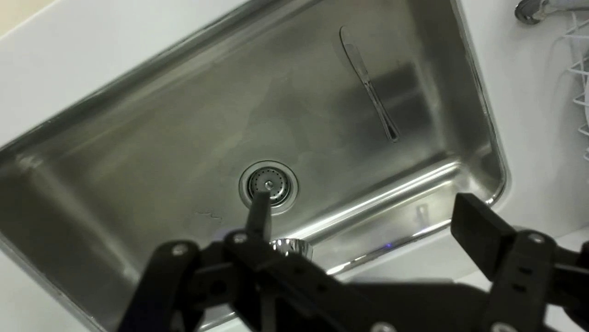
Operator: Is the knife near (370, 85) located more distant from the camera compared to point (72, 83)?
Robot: yes
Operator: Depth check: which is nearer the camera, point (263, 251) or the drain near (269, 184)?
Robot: point (263, 251)
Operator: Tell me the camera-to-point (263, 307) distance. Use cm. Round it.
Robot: 10
